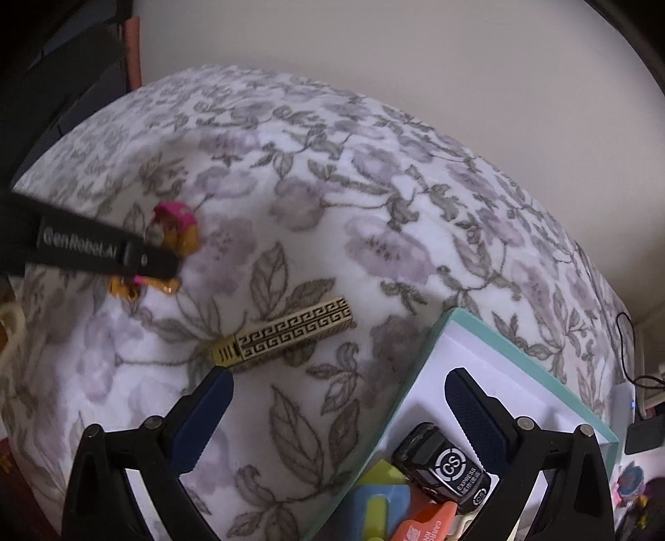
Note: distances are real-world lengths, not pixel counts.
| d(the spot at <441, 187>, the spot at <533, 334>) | 0.173 m |
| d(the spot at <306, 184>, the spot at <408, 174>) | 0.110 m |
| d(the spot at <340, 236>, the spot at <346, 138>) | 0.152 m |
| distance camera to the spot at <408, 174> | 0.239 m |
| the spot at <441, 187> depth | 0.239 m |
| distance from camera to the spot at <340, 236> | 0.184 m |
